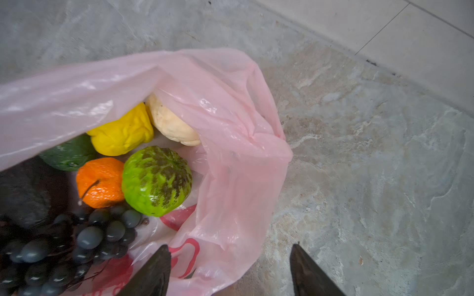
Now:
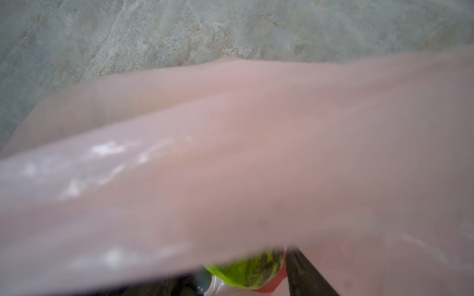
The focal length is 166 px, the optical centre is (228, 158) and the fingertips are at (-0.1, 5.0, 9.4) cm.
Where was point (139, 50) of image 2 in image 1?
[81, 54]
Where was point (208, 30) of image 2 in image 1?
[141, 40]
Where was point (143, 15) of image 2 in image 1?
[84, 27]
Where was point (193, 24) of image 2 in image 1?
[128, 35]
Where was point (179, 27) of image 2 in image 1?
[116, 37]
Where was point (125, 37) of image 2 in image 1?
[69, 43]
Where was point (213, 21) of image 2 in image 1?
[144, 33]
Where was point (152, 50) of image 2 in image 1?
[93, 54]
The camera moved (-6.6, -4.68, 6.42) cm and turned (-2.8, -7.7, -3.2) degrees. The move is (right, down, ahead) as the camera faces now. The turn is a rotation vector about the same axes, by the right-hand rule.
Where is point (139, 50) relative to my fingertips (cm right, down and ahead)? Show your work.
Same point in image 1: (81, 54)
Lens distortion: small
With the camera's turn undone = (81, 54) rotated by (2.8, 7.7, 3.2) degrees = (119, 46)
Disparity in x = 119 − 139 = -20 px
Pixels from centre = 119 − 228 = -109 px
Depth = (focal length × move right − pixels from centre × move ahead) / disparity = (166 × (-6.6) − (-109) × 6.42) / (-20) = (-1095.6 − (-699.78)) / (-20) = -395.82 / (-20) = 19.8 cm
Right of the camera ≈ -10.6 cm
Down from the camera ≈ -12.1 cm
Offset = (right, down, depth) − fingertips = (-10.6, -12.1, 19.8) − (-0.1, 5.0, 9.4) = (-10.5, -17.1, 10.4) cm
If I closed now, would that point be between the fingertips? no
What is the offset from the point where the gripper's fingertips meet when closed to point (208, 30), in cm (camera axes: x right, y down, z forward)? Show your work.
Same point in image 1: (141, 40)
Lens distortion: small
With the camera's turn undone = (141, 40) rotated by (2.8, 7.7, 3.2) degrees = (172, 31)
Disparity in x = 172 − 208 = -36 px
Pixels from centre = 172 − 228 = -56 px
Depth = (focal length × move right − pixels from centre × move ahead) / disparity = (166 × (-6.6) − (-56) × 6.42) / (-36) = (-1095.6 − (-359.52)) / (-36) = -736.08 / (-36) = 20.4 cm
Right of the camera ≈ -2.4 cm
Down from the camera ≈ -14.8 cm
Offset = (right, down, depth) − fingertips = (-2.4, -14.8, 20.4) − (-0.1, 5.0, 9.4) = (-2.3, -19.8, 11.0) cm
If I closed now, would that point be between the fingertips? no
